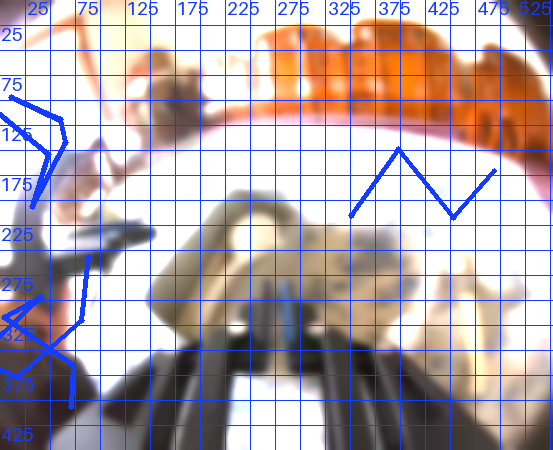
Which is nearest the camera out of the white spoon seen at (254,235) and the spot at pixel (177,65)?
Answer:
the white spoon seen at (254,235)
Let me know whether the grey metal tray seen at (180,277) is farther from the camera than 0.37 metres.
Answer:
no
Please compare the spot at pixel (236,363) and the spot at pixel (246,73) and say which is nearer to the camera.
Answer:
the spot at pixel (236,363)
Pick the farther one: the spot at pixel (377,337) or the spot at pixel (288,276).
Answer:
the spot at pixel (288,276)
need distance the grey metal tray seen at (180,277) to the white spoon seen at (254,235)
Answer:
0.109 metres
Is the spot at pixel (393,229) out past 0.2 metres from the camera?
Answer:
yes
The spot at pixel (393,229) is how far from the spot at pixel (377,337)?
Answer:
0.149 metres
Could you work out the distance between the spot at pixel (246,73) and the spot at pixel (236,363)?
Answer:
1.660 metres
